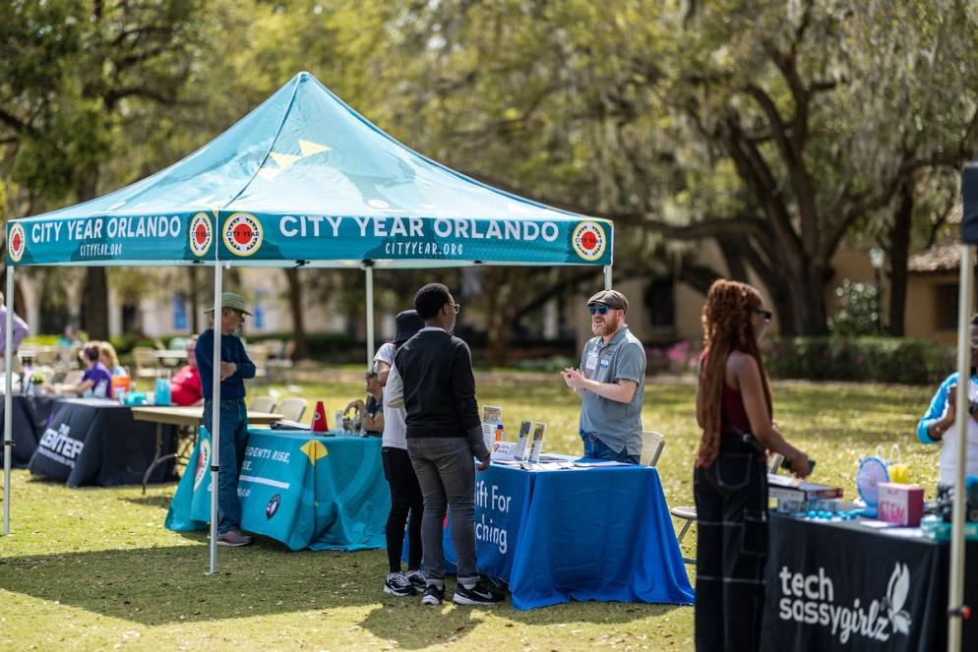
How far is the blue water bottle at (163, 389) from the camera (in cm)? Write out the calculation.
Edges: (162, 376), (162, 405)
Real size ≈ 30.5 cm
Size in pixels = 405 − 376 = 29 px
Focal length ≈ 1260 px
Depth = focal length × real size / size in pixels = 1260 × 30.5 / 29 = 1325.2 cm
